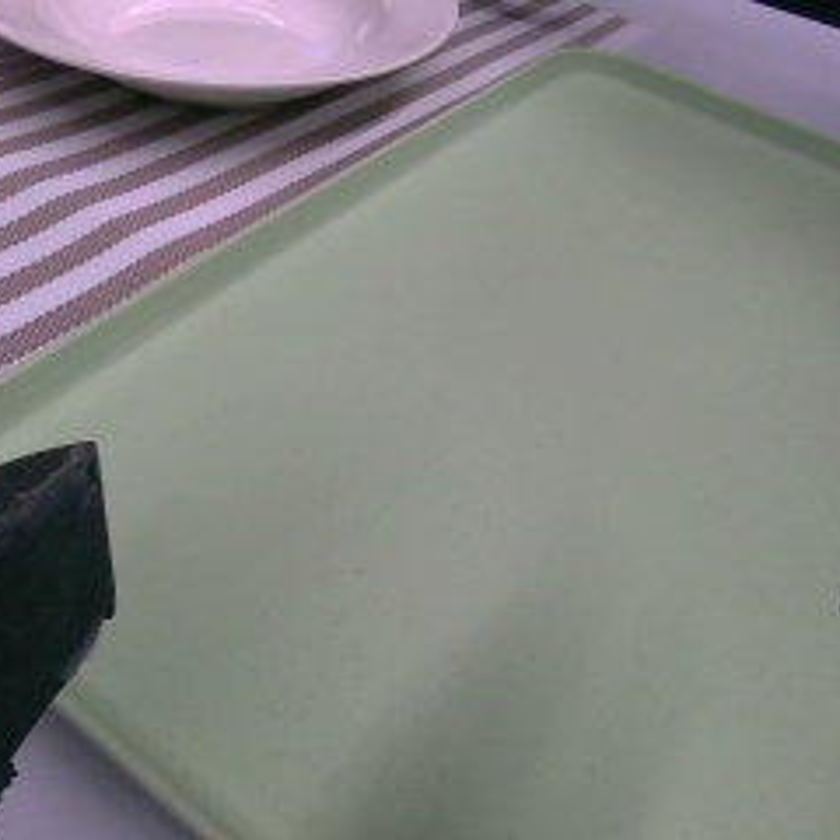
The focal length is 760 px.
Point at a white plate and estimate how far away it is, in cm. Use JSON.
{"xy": [201, 50], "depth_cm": 34.0}
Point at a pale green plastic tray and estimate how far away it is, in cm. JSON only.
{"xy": [488, 414], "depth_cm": 22.1}
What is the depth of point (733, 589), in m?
0.192
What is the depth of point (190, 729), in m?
0.152
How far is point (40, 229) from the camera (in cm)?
25.3
